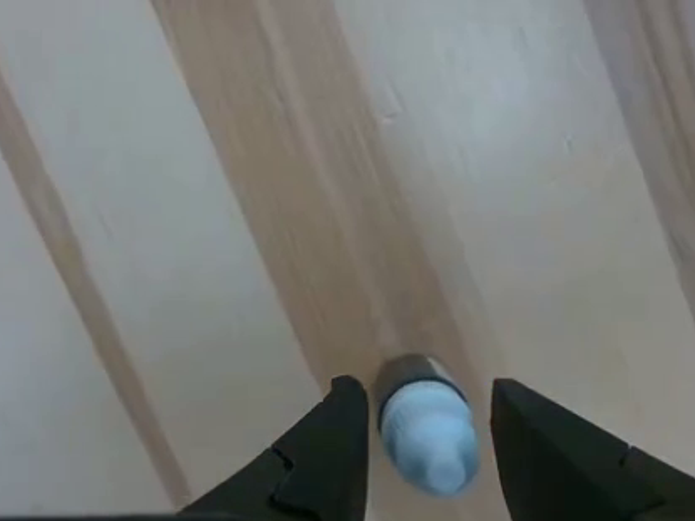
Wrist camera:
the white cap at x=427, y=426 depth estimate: 3.9 inches
